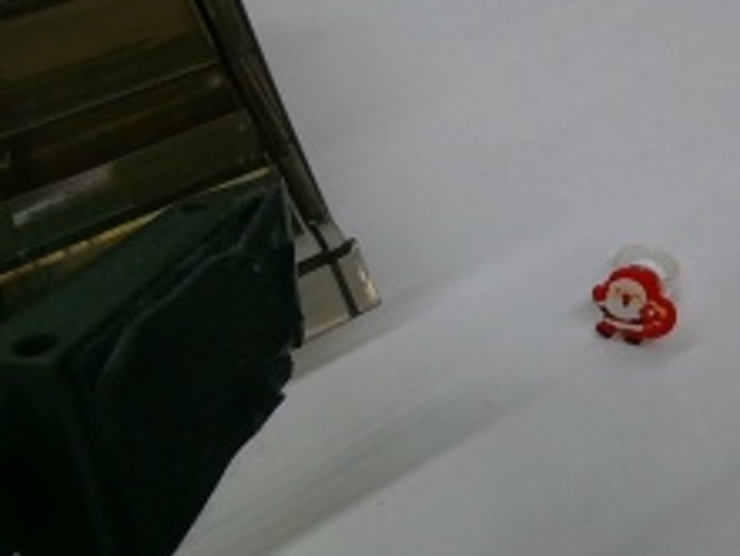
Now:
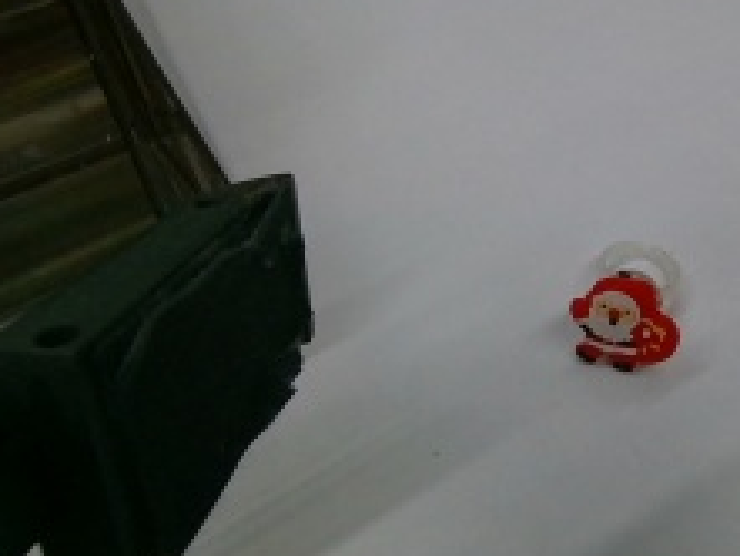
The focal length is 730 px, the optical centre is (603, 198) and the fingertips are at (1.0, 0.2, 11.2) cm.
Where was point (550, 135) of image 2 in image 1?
[575, 158]
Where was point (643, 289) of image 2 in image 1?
[650, 278]
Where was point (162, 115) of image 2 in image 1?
[278, 141]
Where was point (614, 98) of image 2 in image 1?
[627, 129]
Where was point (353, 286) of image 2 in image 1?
[418, 279]
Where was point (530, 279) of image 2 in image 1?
[561, 270]
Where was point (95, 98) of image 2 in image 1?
[237, 127]
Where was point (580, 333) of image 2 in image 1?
[600, 313]
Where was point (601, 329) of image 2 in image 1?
[615, 310]
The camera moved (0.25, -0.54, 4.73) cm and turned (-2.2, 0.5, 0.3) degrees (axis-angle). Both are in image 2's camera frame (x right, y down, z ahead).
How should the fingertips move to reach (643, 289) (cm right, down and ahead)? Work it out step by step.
Same point in image 1: (650, 278)
Lens distortion: small
Without the rotation = (650, 278) rotated by (2.2, -0.5, -0.3) degrees = (644, 249)
Parallax in y = 249 - 289 = -40 px
Pixels from centre = 249 - 198 = 51 px
Depth = (focal length * move down - pixels from centre * move ahead) / parallax = (730 * (-0.54) - 51 * 4.73) / (-40) = (-394.2 - 241.23) / (-40) = -635.43 / (-40) = 15.9 cm
Right of the camera = (x - centre x) * depth / focal length = (643 - 603) * 15.9 / 730 = 0.9 cm
Down from the camera = (y - centre y) * depth / focal length = (289 - 198) * 15.9 / 730 = 2.0 cm
From the fingertips = (right, down, depth) - fingertips = (0.9, 2.0, 15.9) - (1.0, 0.2, 11.2) = (-0.1, 1.8, 4.7) cm
Between the fingers? no
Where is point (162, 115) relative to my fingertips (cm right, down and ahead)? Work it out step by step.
Same point in image 1: (278, 141)
Lens distortion: small
Without the rotation = (278, 141) rotated by (2.2, -0.5, -0.3) degrees = (269, 114)
Parallax in x = 269 - 162 = 107 px
Pixels from centre = 269 - 603 = -334 px
Depth = (focal length * move right - pixels from centre * move ahead) / parallax = (730 * 0.25 - (-334) * 4.73) / 107 = (182.5 - (-1579.82)) / 107 = 1762.32 / 107 = 16.5 cm
Right of the camera = (x - centre x) * depth / focal length = (162 - 603) * 16.5 / 730 = -10.0 cm
Down from the camera = (y - centre y) * depth / focal length = (115 - 198) * 16.5 / 730 = -1.9 cm
From the fingertips = (right, down, depth) - fingertips = (-10.0, -1.9, 16.5) - (1.0, 0.2, 11.2) = (-11.0, -2.1, 5.3) cm
Between the fingers? no
